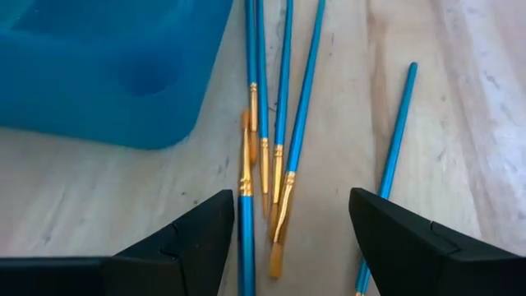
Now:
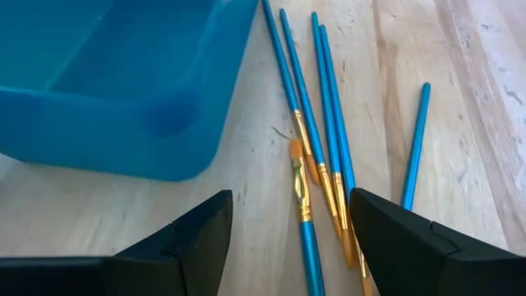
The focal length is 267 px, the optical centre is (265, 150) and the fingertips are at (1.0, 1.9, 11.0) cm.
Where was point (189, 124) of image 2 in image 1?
[170, 80]
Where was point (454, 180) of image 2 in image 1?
[433, 159]
